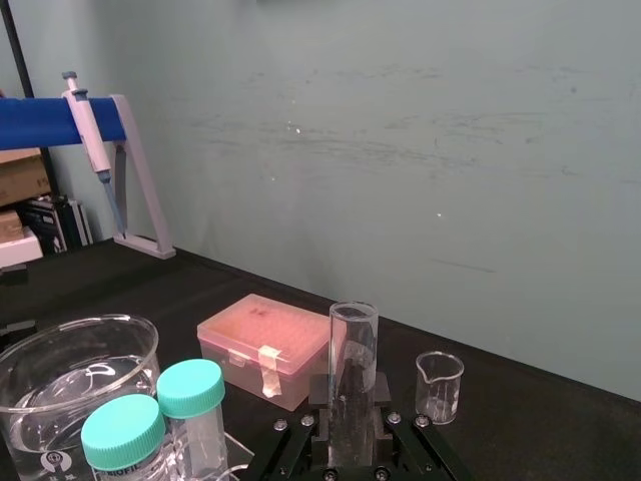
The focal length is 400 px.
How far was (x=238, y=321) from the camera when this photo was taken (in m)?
0.397

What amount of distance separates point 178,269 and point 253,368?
35.7cm

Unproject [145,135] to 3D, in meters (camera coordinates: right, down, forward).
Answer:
(-0.544, -0.339, 1.194)

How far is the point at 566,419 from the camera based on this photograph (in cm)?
33.7

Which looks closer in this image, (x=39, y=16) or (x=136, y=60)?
(x=136, y=60)

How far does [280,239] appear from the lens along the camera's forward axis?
986mm

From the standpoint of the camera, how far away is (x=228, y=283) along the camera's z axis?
1.968 feet

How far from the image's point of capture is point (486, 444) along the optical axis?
1.042 feet

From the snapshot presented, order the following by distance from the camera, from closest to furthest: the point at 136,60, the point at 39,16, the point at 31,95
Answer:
the point at 31,95 < the point at 136,60 < the point at 39,16

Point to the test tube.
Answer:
(354, 352)

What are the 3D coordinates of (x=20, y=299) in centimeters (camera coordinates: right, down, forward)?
(-44.6, 7.7, 57.4)

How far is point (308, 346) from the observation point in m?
0.356

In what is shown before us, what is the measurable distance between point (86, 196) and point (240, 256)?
0.908 meters

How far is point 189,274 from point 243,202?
416 millimetres

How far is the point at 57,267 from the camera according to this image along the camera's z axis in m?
0.680

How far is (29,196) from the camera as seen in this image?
61.50 inches

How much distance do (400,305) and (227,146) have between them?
0.572 m

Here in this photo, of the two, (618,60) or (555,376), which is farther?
(618,60)
